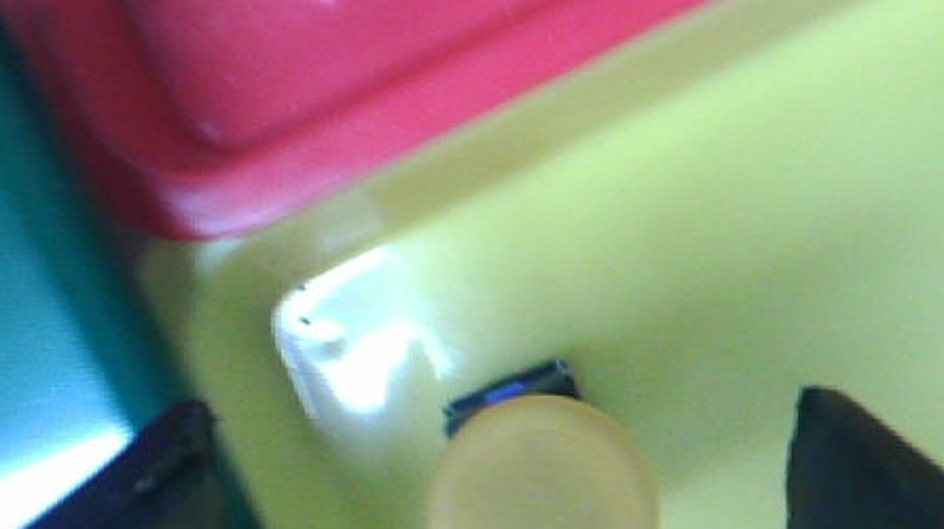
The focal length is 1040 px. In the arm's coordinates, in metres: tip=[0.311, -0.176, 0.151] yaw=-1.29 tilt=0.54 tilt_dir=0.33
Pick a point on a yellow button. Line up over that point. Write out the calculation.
Yellow button: at (540, 489)
Where the gripper would land: (534, 445)
Offset right in the image ≈ 0.001 m
Offset up in the image ≈ -0.008 m
Image right, in the arm's axes = (cos(yaw), sin(yaw)) = (cos(-1.29), sin(-1.29)) = (0.277, -0.961)
Image up, in the arm's axes = (-sin(yaw), cos(yaw)) = (0.961, 0.277)
Move = offset right · image right + offset up · image up = 0.001 · (0.277, -0.961) + (-0.008) · (0.961, 0.277) = (-0.007, -0.003) m
Goal = tip + move = (0.311, -0.176) + (-0.007, -0.003) = (0.304, -0.179) m
Distance to move = √((-0.007)² + (-0.003)²) = 0.008 m
Lined up before moving (within 0.02 m)? 0.008 < 0.02, so yes
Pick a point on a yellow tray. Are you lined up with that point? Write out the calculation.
Yellow tray: at (883, 178)
Where the gripper would land: (534, 445)
Offset right in the image ≈ 0.084 m
Offset up in the image ≈ 0.057 m
Image right, in the arm's axes = (cos(yaw), sin(yaw)) = (cos(-1.29), sin(-1.29)) = (0.277, -0.961)
Image up, in the arm's axes = (-sin(yaw), cos(yaw)) = (0.961, 0.277)
Move = offset right · image right + offset up · image up = 0.084 · (0.277, -0.961) + 0.057 · (0.961, 0.277) = (0.078, -0.065) m
Goal = tip + move = (0.311, -0.176) + (0.078, -0.065) = (0.389, -0.241) m
Distance to move = √(0.078² + (-0.065)²) = 0.102 m
Lined up (within 0.02 m)? 0.102 ≥ 0.02, so no
